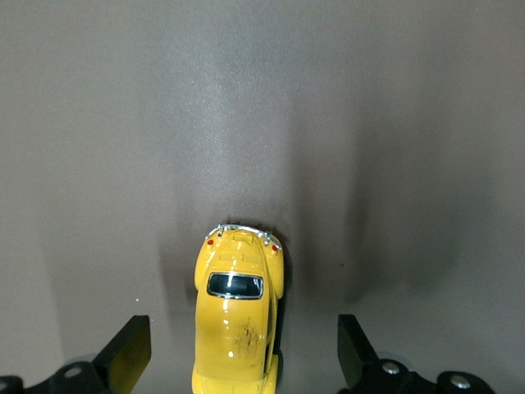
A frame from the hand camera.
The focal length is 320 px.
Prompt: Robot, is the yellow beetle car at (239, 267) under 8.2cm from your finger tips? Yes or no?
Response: yes

